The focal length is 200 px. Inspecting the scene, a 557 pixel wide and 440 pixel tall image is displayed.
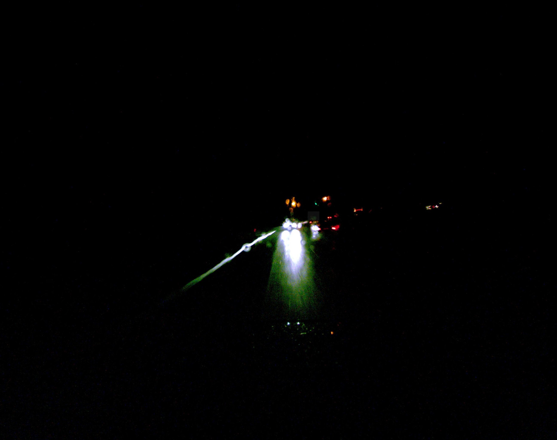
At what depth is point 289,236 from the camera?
18749mm

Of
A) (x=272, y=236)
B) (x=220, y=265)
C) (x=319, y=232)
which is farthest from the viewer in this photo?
(x=272, y=236)

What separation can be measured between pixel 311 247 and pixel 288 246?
1425 mm

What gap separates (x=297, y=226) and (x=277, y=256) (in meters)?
23.6

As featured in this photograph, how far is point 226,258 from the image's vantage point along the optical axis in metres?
8.22

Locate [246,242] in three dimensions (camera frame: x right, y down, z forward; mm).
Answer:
(-2453, 1468, 14529)

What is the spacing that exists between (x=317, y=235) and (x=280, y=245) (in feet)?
18.9

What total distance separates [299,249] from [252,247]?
11.5 ft

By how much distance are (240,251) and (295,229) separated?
2151cm

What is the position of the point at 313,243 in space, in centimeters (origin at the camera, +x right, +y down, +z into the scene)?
(220, 141, 1273)

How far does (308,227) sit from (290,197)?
4684 centimetres

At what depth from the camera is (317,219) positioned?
145 ft

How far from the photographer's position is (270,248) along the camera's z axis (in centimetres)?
1204

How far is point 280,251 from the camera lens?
1065 cm

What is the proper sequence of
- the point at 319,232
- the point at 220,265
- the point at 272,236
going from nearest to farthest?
the point at 220,265 → the point at 319,232 → the point at 272,236

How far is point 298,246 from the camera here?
1176cm

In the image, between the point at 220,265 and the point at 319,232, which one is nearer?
the point at 220,265

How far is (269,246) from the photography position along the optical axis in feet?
42.0

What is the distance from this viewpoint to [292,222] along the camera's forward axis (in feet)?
109

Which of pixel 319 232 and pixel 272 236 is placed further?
pixel 272 236

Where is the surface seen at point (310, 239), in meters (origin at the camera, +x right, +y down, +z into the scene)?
(2.46, 1.37, 15.58)

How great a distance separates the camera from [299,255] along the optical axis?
885 cm
